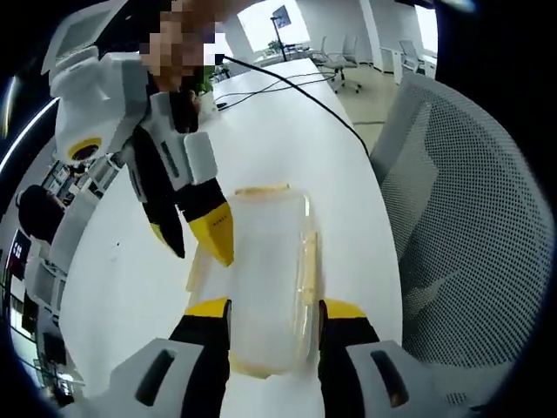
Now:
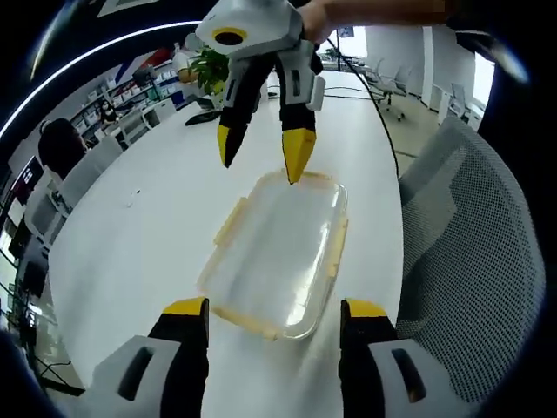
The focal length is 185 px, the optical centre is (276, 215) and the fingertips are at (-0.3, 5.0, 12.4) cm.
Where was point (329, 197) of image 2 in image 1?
[296, 207]
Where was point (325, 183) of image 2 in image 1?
[286, 194]
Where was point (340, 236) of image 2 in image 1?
[312, 253]
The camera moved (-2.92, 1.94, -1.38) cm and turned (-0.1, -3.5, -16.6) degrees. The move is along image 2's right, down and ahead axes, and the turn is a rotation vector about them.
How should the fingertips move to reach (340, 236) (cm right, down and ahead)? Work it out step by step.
Same point in image 1: (312, 253)
Lens distortion: too large to triangulate
Depth ~ 16.6 cm
Right of the camera ~ 6.1 cm
Down from the camera ~ 2.0 cm
From the fingertips = (right, down, depth) - fingertips = (6.1, 2.0, 16.6) - (-0.3, 5.0, 12.4) = (6.4, -3.0, 4.2) cm
Is that point where the fingertips would close? no
